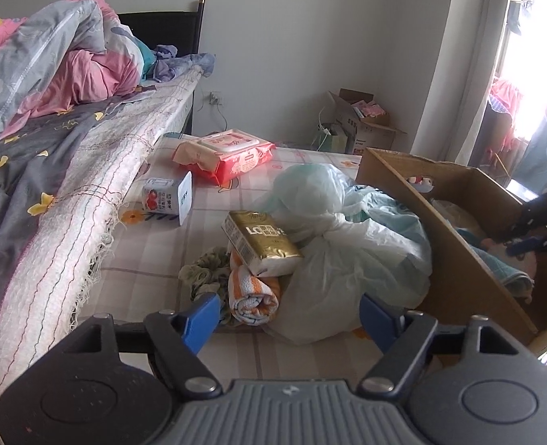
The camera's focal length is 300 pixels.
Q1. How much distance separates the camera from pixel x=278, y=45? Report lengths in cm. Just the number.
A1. 172.5

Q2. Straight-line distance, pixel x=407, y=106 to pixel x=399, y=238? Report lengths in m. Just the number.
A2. 1.726

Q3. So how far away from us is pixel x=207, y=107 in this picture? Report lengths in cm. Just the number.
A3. 191.2

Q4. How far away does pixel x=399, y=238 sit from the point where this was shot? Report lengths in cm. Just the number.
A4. 28.0

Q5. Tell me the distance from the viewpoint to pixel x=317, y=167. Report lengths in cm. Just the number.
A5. 36.9

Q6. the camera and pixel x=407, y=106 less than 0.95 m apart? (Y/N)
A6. N

